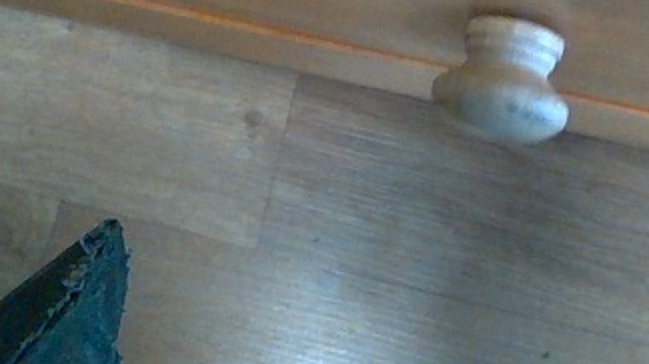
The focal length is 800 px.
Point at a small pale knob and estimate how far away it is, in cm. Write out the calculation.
Location: (499, 95)
Endpoints: (500, 17), (500, 141)
Apparent size = 141 - 17 = 124 px
Real size ≈ 2.2 cm
Depth = focal length * real size / apparent size = 800 * 2.2 / 124 = 14.2 cm
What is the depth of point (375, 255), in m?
0.455
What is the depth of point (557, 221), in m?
0.458
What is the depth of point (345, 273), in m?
0.453
